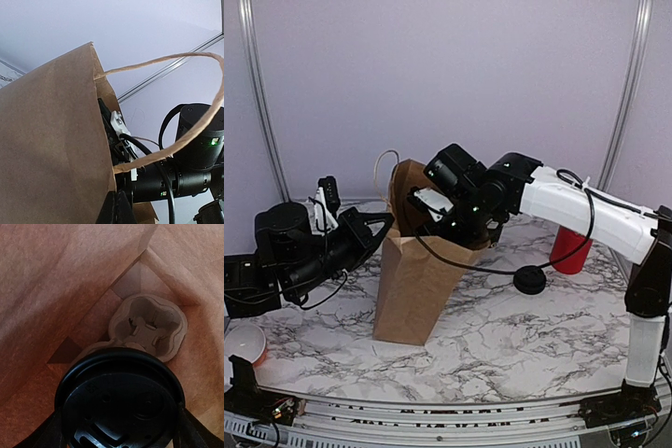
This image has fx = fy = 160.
### In this photo, does the takeout coffee seen at 119,399 lie less than 0.04 meters from the point the shot was taken from?
(A) Yes (B) No
B

### Could you estimate how far the spot at pixel 82,391 is from the camera?
(A) 0.084 meters (B) 0.044 meters
A

### What is the depth value of the spot at pixel 138,403?
(A) 0.053 meters (B) 0.083 meters (C) 0.131 meters (D) 0.033 meters
B

### If you stretched a string from the spot at pixel 82,431 straight to the takeout coffee seen at 119,399, how long would it be, in meters?
0.032 meters.

